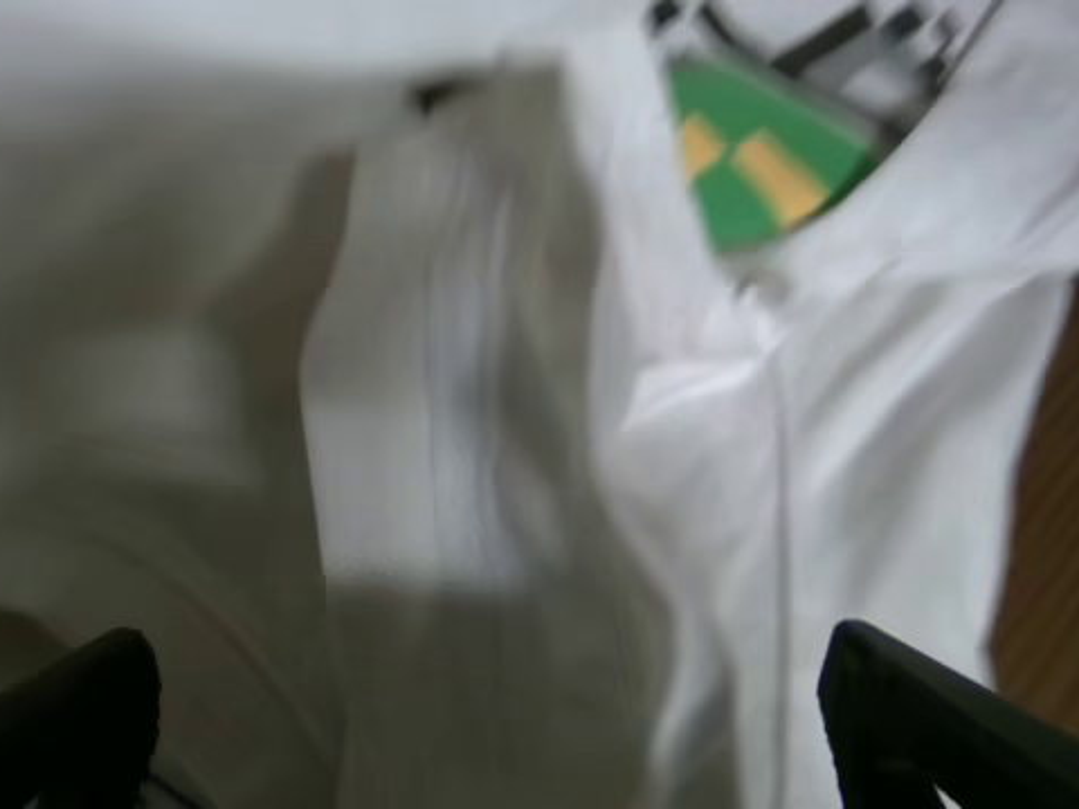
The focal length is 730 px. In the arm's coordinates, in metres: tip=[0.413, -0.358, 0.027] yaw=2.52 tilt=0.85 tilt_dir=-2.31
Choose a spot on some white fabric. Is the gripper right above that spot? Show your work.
White fabric: pixel (641, 459)
Spot straight below the gripper: (444, 671)
Gap right in the picture ≈ 0.034 m
Gap up in the picture ≈ 0.035 m
Picture right, in the arm's axes = (cos(yaw), sin(yaw)) = (cos(2.52), sin(2.52)) = (-0.813, 0.582)
Picture up, in the arm's axes = (-sin(yaw), cos(yaw)) = (-0.582, -0.813)
Move = gap right × picture right + gap up × picture up = 0.034 × (-0.813, 0.582) + 0.035 × (-0.582, -0.813) = (-0.048, -0.009) m
Goal = tip + move = (0.413, -0.358) + (-0.048, -0.009) = (0.365, -0.367) m
Distance to move = √((-0.048)² + (-0.009)²) = 0.049 m
Lined up (within 0.02 m)? 0.049 ≥ 0.02, so no
